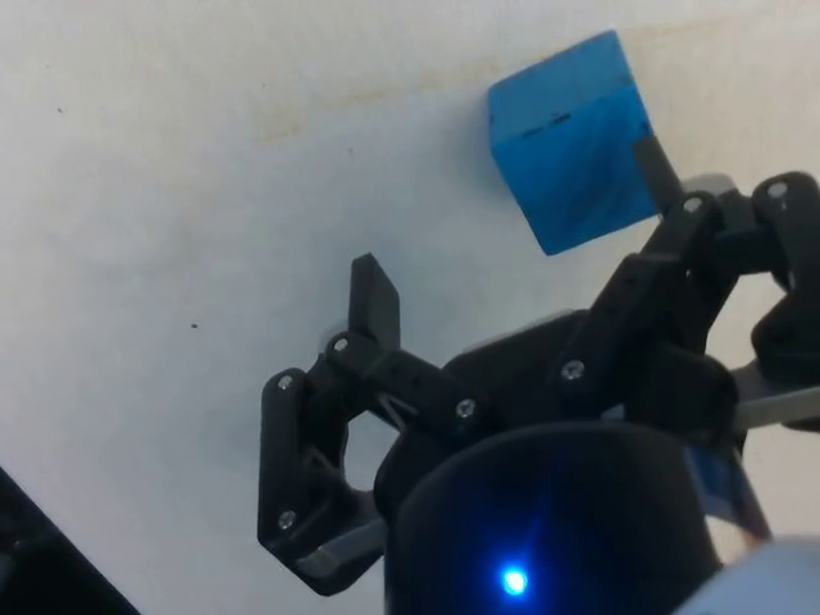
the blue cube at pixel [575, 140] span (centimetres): 6.8
